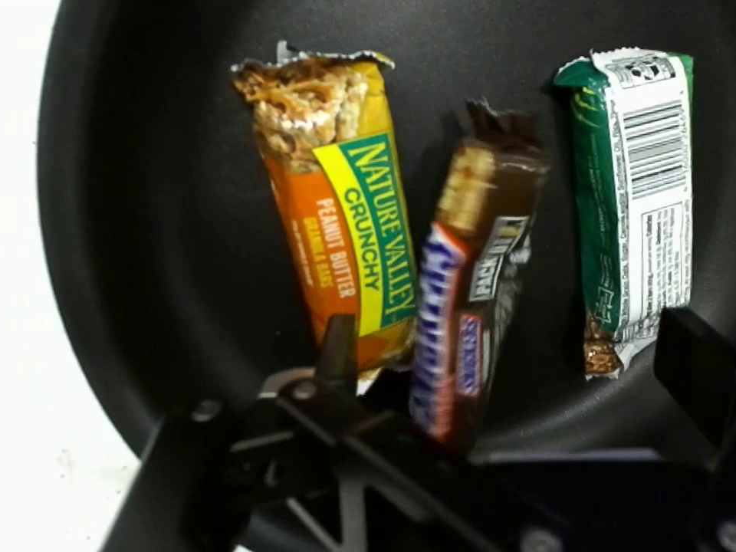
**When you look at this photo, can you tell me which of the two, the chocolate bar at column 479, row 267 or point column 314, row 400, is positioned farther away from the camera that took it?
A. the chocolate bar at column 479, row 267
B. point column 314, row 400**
A

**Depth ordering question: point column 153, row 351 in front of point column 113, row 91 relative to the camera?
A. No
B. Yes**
A

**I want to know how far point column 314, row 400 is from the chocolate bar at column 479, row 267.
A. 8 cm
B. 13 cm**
A

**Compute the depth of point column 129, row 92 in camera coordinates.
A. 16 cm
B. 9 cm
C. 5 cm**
A

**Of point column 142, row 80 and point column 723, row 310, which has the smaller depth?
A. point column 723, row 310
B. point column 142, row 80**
B

